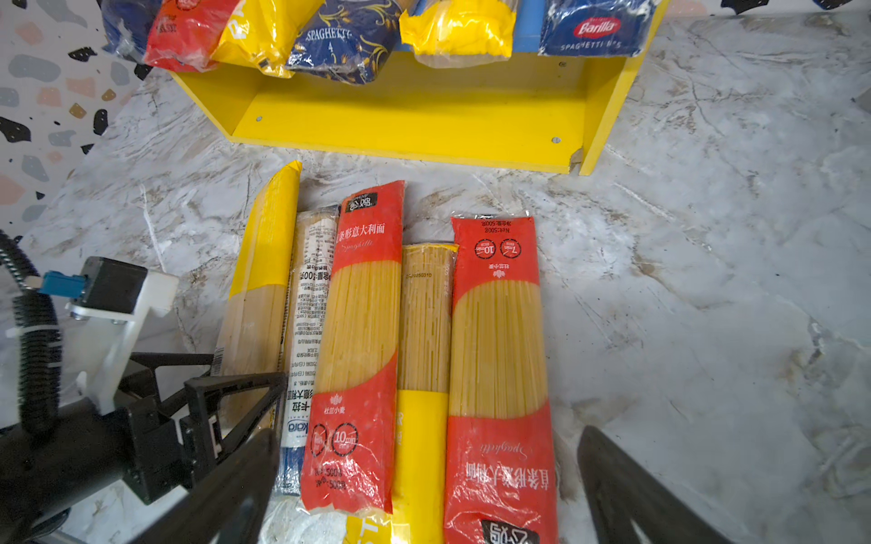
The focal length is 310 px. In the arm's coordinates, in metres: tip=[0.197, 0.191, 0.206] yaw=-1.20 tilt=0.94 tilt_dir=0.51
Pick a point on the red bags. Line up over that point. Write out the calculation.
Red bags: at (497, 330)
Where the gripper would land: (465, 435)
Error right in the image ≈ 0.033 m
Error up in the image ≈ 0.076 m
Image right, in the arm's axes = (cos(yaw), sin(yaw)) = (cos(-1.20), sin(-1.20)) = (0.362, -0.932)
Image up, in the arm's axes = (-sin(yaw), cos(yaw)) = (0.932, 0.362)
Move = error right × image right + error up × image up = 0.033 × (0.362, -0.932) + 0.076 × (0.932, 0.362) = (0.083, -0.003) m
New position = tip + move = (0.197, 0.191) + (0.083, -0.003) = (0.280, 0.188) m
Length of the move = √(0.083² + (-0.003)²) = 0.083 m
Already lined up (within 0.02 m)? 0.083 ≥ 0.02, so no
